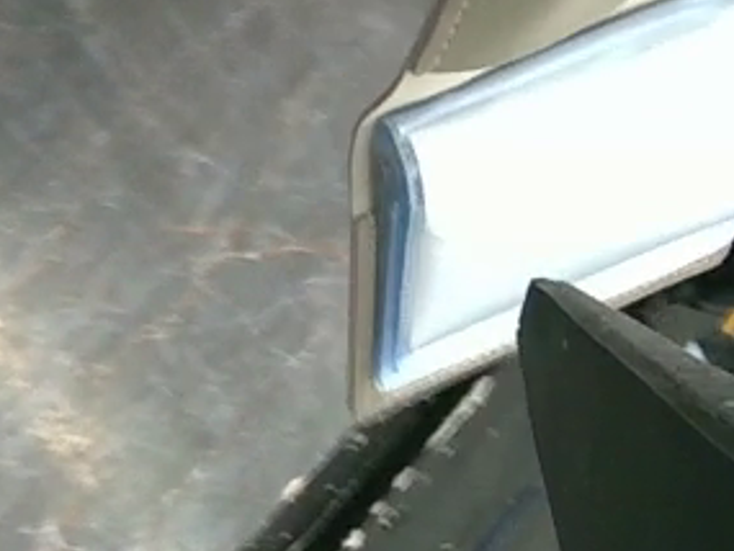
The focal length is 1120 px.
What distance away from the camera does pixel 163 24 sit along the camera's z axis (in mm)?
373

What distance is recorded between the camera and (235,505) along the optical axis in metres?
0.416

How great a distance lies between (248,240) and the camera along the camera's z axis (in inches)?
16.02

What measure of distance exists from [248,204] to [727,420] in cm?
31.6

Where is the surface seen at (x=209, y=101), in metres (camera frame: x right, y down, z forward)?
(-0.056, -0.062, 0.389)

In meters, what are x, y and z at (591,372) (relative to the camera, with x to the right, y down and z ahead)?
(0.023, 0.010, 0.124)

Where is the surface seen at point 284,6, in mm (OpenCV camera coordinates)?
(-31, -100, 407)

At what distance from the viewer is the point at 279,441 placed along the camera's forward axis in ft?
1.400

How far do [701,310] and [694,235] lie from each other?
0.371 m

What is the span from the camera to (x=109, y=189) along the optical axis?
0.365 metres

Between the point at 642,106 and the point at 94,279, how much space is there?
213mm

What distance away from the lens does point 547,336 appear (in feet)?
0.456

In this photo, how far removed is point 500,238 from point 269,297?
0.215 m

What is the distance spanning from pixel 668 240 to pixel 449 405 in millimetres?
264

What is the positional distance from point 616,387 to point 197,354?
0.961 feet

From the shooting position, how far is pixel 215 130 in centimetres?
39.2

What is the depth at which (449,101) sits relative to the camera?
0.614 ft

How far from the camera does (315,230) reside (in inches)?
16.85
